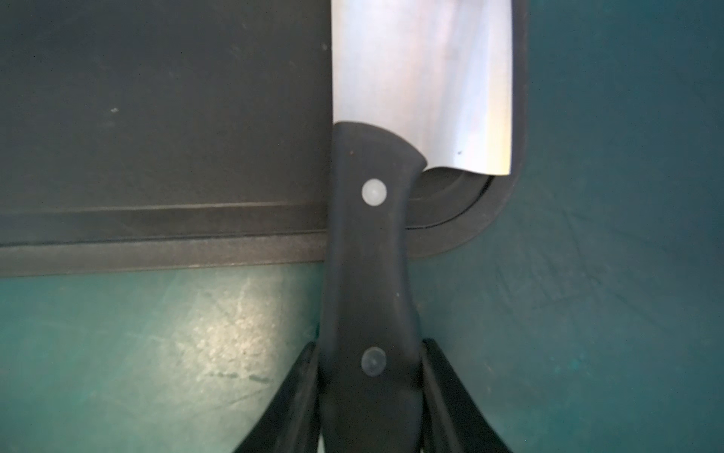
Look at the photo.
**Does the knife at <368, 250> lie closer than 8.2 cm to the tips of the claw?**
Yes.

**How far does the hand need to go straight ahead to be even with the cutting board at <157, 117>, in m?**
0.033 m.

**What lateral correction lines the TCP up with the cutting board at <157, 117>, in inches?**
Left by 2.9 in.

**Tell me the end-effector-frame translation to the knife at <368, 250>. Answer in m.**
Right by 0.002 m; up by 0.041 m; forward by 0.009 m.

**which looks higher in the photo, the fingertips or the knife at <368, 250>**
The knife at <368, 250>.

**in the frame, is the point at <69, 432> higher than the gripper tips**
No.

